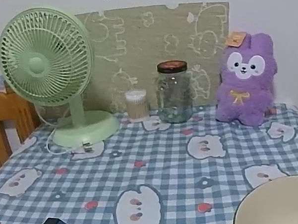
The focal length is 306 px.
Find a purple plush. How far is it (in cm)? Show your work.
Location: (247, 79)
Endpoints: (220, 76), (273, 81)
Size in the image = sqrt((273 - 220)**2 + (81 - 76)**2) = 53 px
Physical size ~ 12.7 cm
Distance from the camera = focal length * physical size / size in the image = 306 * 12.7 / 53 = 73.3 cm
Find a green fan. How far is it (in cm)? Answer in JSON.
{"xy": [52, 74], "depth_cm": 54.9}
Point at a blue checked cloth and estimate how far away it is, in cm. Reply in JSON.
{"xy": [141, 173], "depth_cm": 55.9}
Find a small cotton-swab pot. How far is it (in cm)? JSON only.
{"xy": [135, 104], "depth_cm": 73.6}
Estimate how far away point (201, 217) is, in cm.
44.1
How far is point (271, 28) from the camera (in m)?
0.725
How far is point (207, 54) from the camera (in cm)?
75.8
